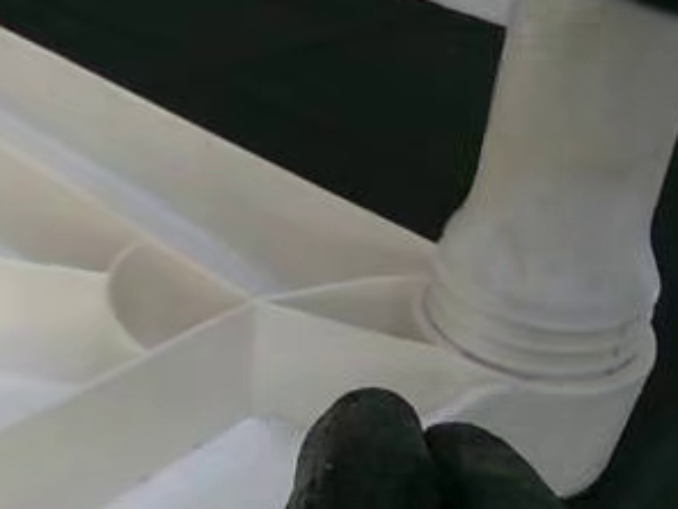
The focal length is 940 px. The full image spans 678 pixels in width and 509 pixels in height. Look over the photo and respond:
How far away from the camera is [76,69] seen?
0.308 meters

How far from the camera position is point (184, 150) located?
0.280 m

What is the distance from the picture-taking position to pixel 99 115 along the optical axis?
0.993 feet

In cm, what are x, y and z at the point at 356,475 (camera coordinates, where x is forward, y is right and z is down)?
(7.5, 0.1, 1.8)

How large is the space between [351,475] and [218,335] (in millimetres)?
129

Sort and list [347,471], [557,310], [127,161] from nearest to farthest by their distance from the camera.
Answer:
[347,471] < [557,310] < [127,161]

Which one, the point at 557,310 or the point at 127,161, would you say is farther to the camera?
the point at 127,161

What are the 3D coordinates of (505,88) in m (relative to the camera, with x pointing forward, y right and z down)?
(0.188, 0.033, -0.033)

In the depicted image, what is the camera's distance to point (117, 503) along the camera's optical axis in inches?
7.37

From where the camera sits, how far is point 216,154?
0.272 m

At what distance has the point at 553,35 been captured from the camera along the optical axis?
17.4 cm

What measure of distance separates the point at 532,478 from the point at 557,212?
0.113 m

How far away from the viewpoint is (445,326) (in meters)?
0.200

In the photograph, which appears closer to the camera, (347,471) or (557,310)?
(347,471)

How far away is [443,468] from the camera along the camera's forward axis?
0.261 ft

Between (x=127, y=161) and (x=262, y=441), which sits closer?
(x=262, y=441)

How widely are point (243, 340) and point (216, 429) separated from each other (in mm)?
21

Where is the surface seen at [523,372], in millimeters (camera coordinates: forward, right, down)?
(194, 39, 25)

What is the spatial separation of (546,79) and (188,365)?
0.093m

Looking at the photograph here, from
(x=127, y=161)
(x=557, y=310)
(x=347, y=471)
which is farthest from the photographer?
(x=127, y=161)

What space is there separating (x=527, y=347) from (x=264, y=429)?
6.2cm

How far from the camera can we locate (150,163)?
29.1 cm

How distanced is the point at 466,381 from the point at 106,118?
16.3cm
